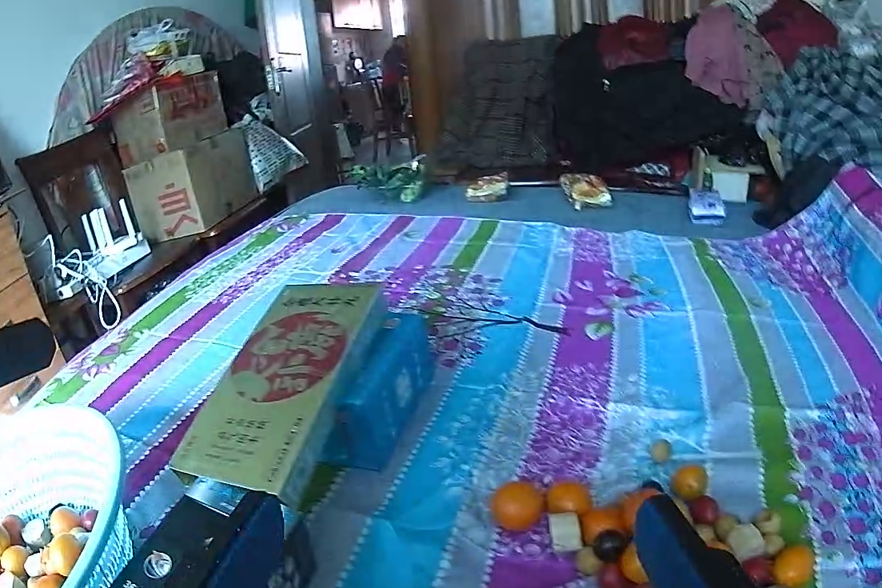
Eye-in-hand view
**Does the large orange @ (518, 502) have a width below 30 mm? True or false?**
False.

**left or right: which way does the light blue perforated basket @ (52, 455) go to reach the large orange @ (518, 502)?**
Right.

